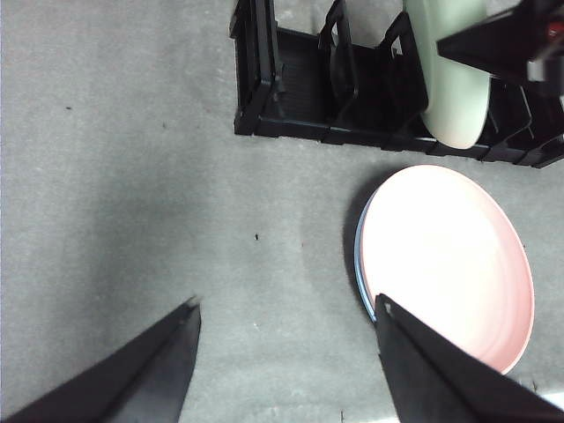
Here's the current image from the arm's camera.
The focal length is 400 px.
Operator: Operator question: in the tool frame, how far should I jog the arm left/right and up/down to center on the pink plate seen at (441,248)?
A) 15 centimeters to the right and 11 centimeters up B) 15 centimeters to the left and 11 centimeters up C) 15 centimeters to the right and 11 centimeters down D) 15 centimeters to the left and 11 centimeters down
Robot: C)
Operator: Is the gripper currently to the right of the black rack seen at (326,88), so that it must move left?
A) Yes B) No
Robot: B)
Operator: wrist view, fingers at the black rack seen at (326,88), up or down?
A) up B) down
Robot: A)
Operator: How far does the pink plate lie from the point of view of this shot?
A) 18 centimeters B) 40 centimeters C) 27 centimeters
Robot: B)
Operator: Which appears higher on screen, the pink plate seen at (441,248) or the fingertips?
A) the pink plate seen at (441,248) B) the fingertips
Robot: A)
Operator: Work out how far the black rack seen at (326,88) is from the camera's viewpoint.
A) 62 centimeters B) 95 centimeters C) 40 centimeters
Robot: C)
